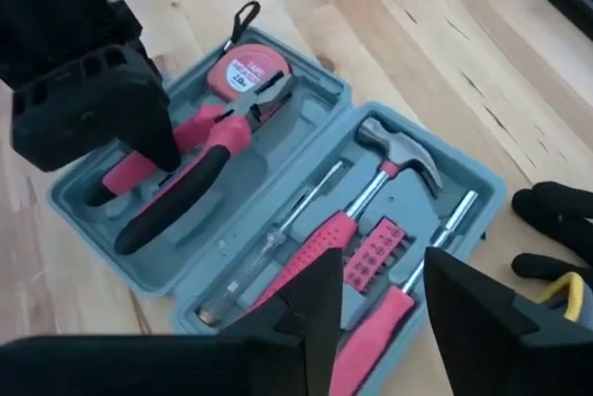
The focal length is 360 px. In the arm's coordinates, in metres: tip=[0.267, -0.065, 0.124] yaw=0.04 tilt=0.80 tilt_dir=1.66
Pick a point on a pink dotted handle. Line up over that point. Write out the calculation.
Pink dotted handle: pixel (333, 234)
Spot straight below the gripper: (376, 313)
Gap right in the image ~ -0.026 m
Gap up in the image ~ 0.049 m
Image right, in the arm's axes = (cos(yaw), sin(yaw)) = (cos(0.04), sin(0.04)) = (0.999, 0.040)
Image up, in the arm's axes = (-sin(yaw), cos(yaw)) = (-0.040, 0.999)
Move = gap right * image right + gap up * image up = -0.026 * (0.999, 0.040) + 0.049 * (-0.040, 0.999) = (-0.028, 0.048) m
Target = tip + move = (0.267, -0.065) + (-0.028, 0.048) = (0.239, -0.017) m
Length of the move = sqrt((-0.028)**2 + 0.048**2) = 0.056 m
Lined up before moving (within 0.02 m)? 0.056 >= 0.02, so no
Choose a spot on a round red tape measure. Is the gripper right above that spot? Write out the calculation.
Round red tape measure: pixel (250, 62)
Spot straight below the gripper: (376, 313)
Gap right in the image ~ -0.094 m
Gap up in the image ~ 0.191 m
Image right, in the arm's axes = (cos(yaw), sin(yaw)) = (cos(0.04), sin(0.04)) = (0.999, 0.040)
Image up, in the arm's axes = (-sin(yaw), cos(yaw)) = (-0.040, 0.999)
Move = gap right * image right + gap up * image up = -0.094 * (0.999, 0.040) + 0.191 * (-0.040, 0.999) = (-0.102, 0.187) m
Target = tip + move = (0.267, -0.065) + (-0.102, 0.187) = (0.165, 0.122) m
Length of the move = sqrt((-0.102)**2 + 0.187**2) = 0.213 m
Lined up (within 0.02 m)? 0.213 >= 0.02, so no
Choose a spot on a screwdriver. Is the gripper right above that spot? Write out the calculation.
Screwdriver: pixel (362, 350)
Spot straight below the gripper: (376, 313)
Gap right in the image ~ -0.008 m
Gap up in the image ~ -0.021 m
Image right, in the arm's axes = (cos(yaw), sin(yaw)) = (cos(0.04), sin(0.04)) = (0.999, 0.040)
Image up, in the arm's axes = (-sin(yaw), cos(yaw)) = (-0.040, 0.999)
Move = gap right * image right + gap up * image up = -0.008 * (0.999, 0.040) + (-0.021) * (-0.040, 0.999) = (-0.007, -0.021) m
Target = tip + move = (0.267, -0.065) + (-0.007, -0.021) = (0.260, -0.086) m
Length of the move = sqrt((-0.007)**2 + (-0.021)**2) = 0.022 m
Lined up (within 0.02 m)? 0.022 >= 0.02, so no
